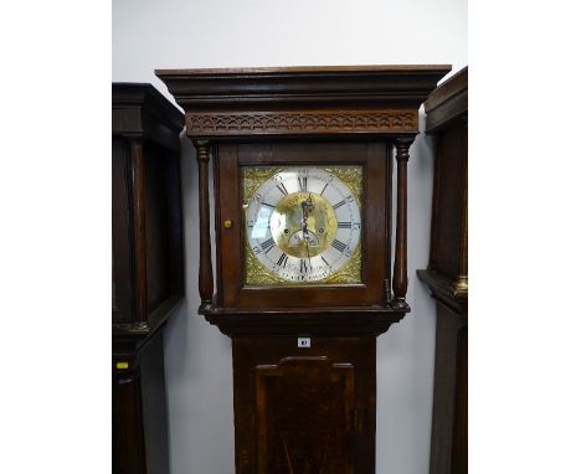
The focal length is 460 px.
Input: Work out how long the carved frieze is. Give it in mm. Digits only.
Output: 532
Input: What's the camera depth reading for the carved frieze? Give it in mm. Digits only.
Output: 1065
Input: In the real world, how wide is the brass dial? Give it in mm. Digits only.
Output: 301
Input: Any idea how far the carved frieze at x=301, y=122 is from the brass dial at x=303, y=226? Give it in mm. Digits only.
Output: 251
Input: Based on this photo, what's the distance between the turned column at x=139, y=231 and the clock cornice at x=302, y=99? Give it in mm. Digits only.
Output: 505
